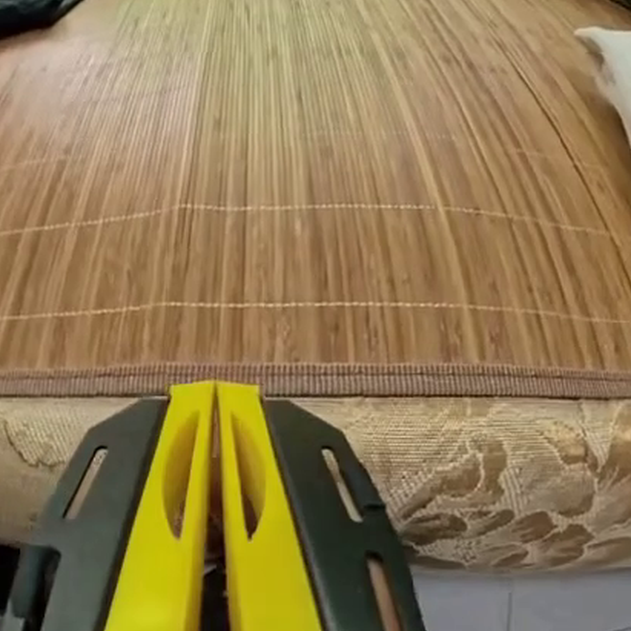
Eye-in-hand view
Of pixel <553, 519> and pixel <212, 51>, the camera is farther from pixel <212, 51>.
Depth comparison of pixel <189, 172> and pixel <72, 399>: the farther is pixel <189, 172>.
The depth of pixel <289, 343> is 22 cm.
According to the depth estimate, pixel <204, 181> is 28 cm from the camera.
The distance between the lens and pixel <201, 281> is 24 cm.
